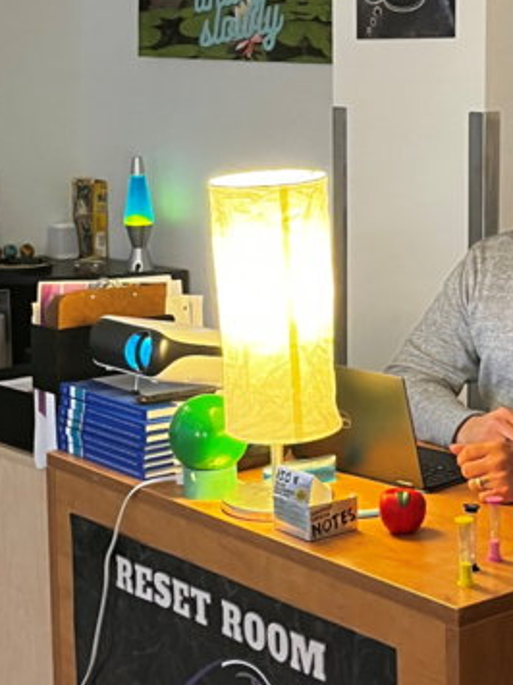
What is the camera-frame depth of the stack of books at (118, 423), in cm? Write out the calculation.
Edge pixels: (57, 429), (176, 463)
Actual size across the line of sight ~ 21.5 cm
Size in pixels = sqrt((176 - 57)**2 + (463 - 429)**2) = 124 px
Focal length ~ 1470 px
Distance from the camera = focal length * actual size / size in pixels = 1470 * 21.5 / 124 = 254.9 cm
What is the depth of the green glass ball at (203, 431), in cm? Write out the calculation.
Edge pixels: (170, 444), (246, 444)
Actual size across the line of sight ~ 12.3 cm
Size in pixels = 246 - 170 = 76 px
Distance from the camera = focal length * actual size / size in pixels = 1470 * 12.3 / 76 = 237.9 cm
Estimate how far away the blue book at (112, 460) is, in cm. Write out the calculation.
Edge pixels: (61, 451), (174, 458)
Actual size across the line of sight ~ 19.3 cm
Size in pixels = sqrt((174 - 61)**2 + (458 - 451)**2) = 113 px
Distance from the camera = focal length * actual size / size in pixels = 1470 * 19.3 / 113 = 251.1 cm
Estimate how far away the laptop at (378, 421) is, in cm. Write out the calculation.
Edge pixels: (306, 443), (461, 482)
Actual size across the line of sight ~ 26.6 cm
Size in pixels = sqrt((461 - 306)**2 + (482 - 443)**2) = 160 px
Distance from the camera = focal length * actual size / size in pixels = 1470 * 26.6 / 160 = 244.4 cm
